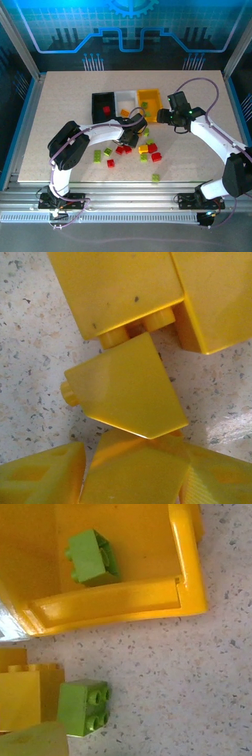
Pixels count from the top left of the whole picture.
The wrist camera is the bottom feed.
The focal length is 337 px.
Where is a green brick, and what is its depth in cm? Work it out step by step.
Location: (83, 707)
Endpoints: (84, 680), (84, 736)
Apparent size = 736 - 680 = 56 px
Real size ~ 3.4 cm
Distance = focal length * real size / apparent size = 337 * 3.4 / 56 = 20.5 cm
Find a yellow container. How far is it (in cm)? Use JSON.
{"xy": [116, 603], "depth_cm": 20.2}
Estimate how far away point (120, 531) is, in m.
0.245
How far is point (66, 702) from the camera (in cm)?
21.1
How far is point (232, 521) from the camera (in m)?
0.230
